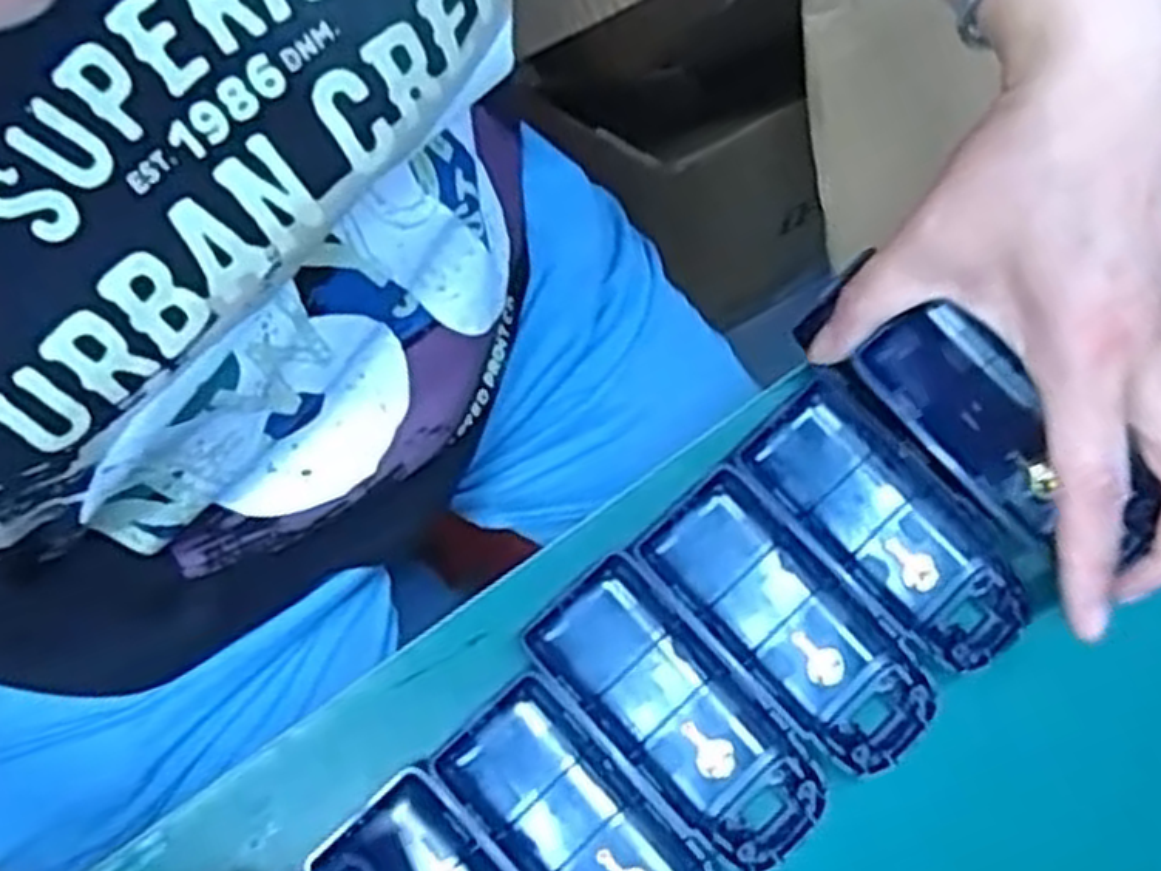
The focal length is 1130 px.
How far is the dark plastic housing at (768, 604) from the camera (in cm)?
36.8
